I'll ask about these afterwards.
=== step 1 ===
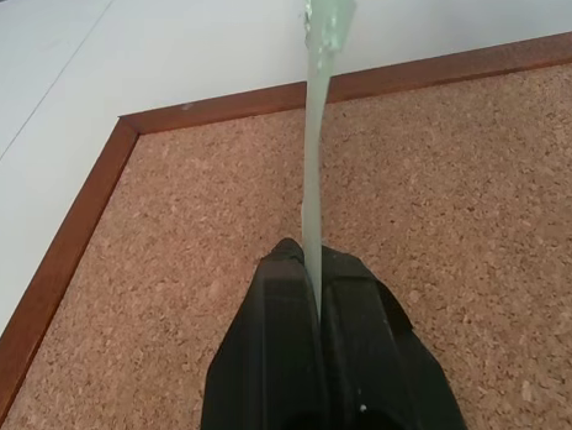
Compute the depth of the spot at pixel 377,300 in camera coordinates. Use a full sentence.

Relative to the camera, the spot at pixel 377,300 sits at a depth of 7.4 centimetres.

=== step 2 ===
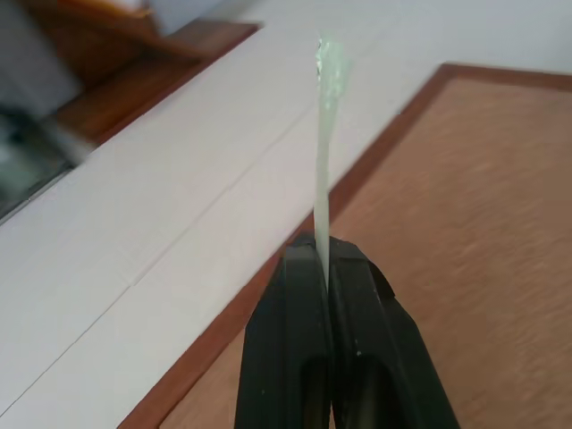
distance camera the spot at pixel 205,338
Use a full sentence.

Looking through the camera, the spot at pixel 205,338 is about 21.0 centimetres away.

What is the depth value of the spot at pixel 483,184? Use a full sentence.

The depth at the spot at pixel 483,184 is 21.9 centimetres.

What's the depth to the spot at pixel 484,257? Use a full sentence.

The spot at pixel 484,257 is at a depth of 18.7 centimetres.

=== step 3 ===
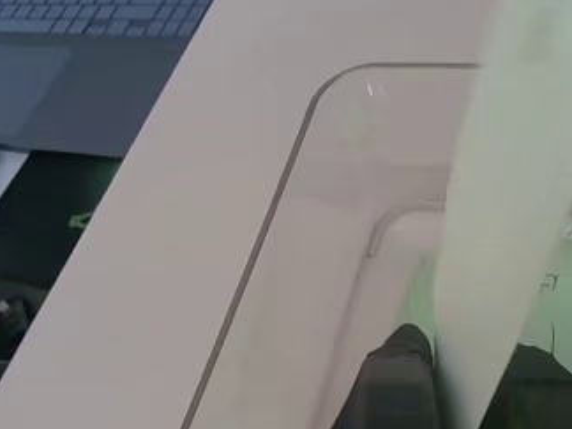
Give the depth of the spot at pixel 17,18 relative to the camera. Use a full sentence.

The distance between the camera and the spot at pixel 17,18 comes out to 58.2 centimetres.

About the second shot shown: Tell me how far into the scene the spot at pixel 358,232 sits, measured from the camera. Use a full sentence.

Seen from the camera, the spot at pixel 358,232 lies at a depth of 22.1 centimetres.

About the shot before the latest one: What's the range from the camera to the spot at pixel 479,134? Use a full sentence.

The distance between the lens and the spot at pixel 479,134 is 24.8 centimetres.

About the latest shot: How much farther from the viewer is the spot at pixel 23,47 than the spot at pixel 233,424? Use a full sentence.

The front-to-back separation from the spot at pixel 233,424 back to the spot at pixel 23,47 is 36.7 centimetres.

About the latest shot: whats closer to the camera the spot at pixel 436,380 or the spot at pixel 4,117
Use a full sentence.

Comparing how far the spot at pixel 436,380 and the spot at pixel 4,117 are from the camera, the nearer is the spot at pixel 436,380.

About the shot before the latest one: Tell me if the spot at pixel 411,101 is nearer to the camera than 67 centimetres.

yes

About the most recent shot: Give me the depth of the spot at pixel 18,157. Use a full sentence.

The spot at pixel 18,157 sits 49.2 centimetres from the camera.

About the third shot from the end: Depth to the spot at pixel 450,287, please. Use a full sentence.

The z-distance from the camera to the spot at pixel 450,287 is 13.7 centimetres.

